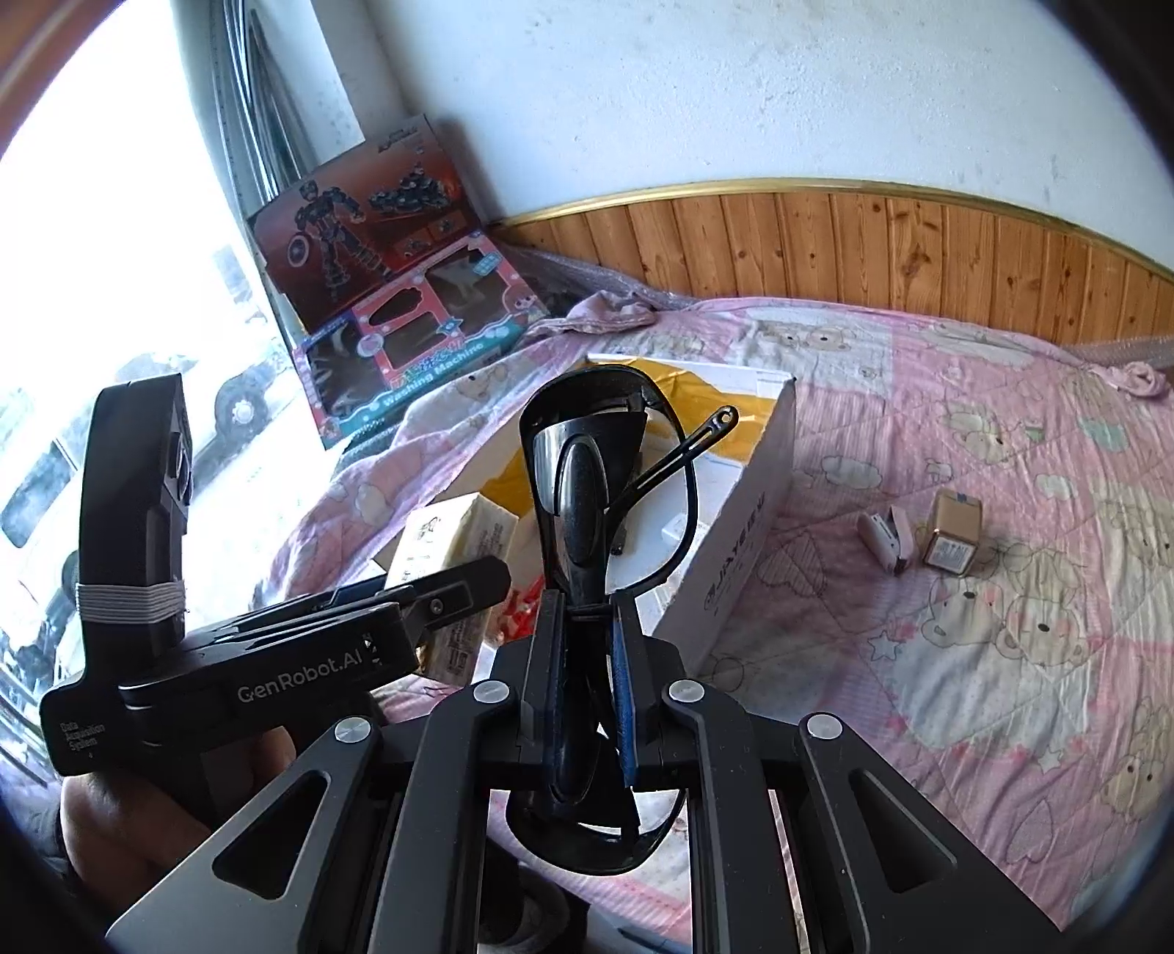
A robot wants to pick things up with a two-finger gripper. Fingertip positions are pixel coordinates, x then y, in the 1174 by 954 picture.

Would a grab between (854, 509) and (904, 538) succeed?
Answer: No

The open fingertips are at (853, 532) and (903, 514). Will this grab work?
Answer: Yes

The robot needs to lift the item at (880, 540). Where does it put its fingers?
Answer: [[875, 509], [906, 583]]

